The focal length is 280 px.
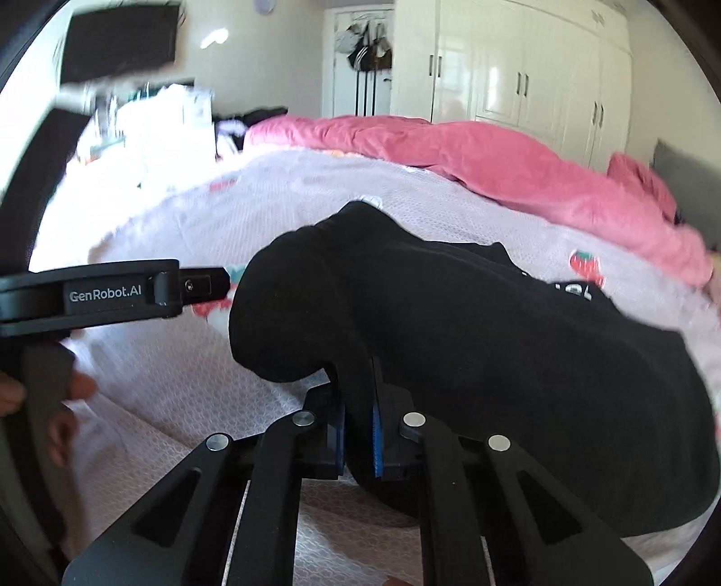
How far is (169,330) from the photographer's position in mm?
167

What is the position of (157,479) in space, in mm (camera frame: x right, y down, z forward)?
(-97, 89, 84)

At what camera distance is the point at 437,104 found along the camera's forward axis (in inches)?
78.17

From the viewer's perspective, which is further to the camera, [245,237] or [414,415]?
[245,237]

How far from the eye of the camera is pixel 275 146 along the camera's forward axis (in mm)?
748

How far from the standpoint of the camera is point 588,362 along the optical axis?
0.463ft

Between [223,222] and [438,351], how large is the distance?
289mm

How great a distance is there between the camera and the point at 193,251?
0.840 feet

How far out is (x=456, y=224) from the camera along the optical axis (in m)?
0.33

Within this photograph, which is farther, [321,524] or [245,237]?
[245,237]

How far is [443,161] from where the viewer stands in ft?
1.66

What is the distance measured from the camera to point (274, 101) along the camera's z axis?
6.767 ft

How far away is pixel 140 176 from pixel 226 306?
1326mm

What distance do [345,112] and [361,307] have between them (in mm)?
3464

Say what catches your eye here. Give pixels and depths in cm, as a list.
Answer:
- black garment [473,361]: 14.2 cm

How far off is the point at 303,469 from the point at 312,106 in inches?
136.70

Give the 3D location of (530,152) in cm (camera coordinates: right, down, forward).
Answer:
(32.6, -27.3, 39.7)
